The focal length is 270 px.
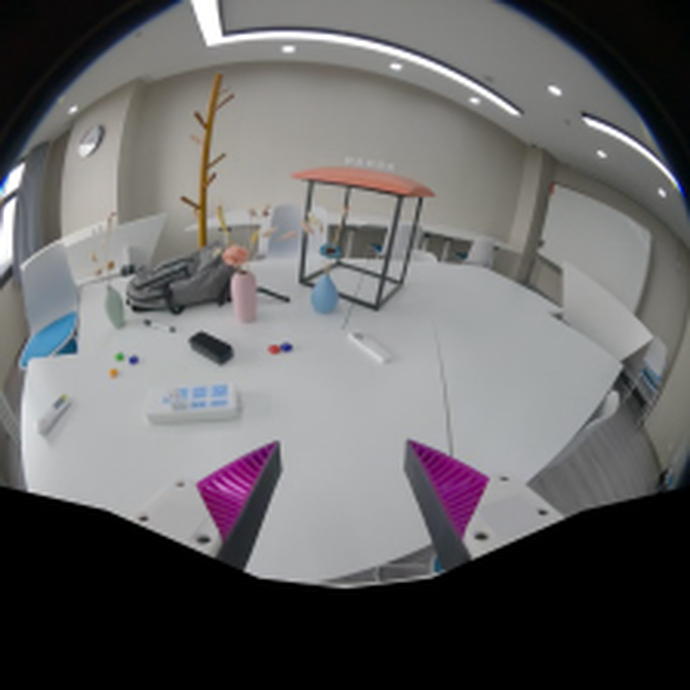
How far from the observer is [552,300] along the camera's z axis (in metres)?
3.489

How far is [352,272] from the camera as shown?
125.3cm

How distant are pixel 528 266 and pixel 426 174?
8.218ft

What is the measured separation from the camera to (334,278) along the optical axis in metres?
1.156

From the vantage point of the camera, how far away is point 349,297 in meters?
0.999

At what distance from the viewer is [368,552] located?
320 millimetres

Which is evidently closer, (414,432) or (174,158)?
(414,432)

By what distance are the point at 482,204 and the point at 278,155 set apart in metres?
2.848

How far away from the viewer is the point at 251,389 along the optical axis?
1.906 ft

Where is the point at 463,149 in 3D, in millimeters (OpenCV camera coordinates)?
(1562, -2572, 2581)

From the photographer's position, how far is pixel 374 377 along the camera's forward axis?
2.203ft

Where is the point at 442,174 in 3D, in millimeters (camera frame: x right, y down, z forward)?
(1232, -2168, 2770)

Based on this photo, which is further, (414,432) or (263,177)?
(263,177)

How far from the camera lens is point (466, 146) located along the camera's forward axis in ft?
8.398

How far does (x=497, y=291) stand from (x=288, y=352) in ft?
4.448

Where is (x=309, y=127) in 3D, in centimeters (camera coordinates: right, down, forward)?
(-37.2, -224.6, 209.4)

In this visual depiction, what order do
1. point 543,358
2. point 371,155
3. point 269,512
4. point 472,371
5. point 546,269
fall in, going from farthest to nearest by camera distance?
point 546,269 → point 371,155 → point 543,358 → point 472,371 → point 269,512

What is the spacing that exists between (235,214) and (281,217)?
3.383ft

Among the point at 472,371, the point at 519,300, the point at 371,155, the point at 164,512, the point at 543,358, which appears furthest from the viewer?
the point at 371,155

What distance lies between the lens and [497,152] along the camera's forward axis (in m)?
2.665

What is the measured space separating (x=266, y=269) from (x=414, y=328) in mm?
720

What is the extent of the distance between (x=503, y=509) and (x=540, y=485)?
6.491ft
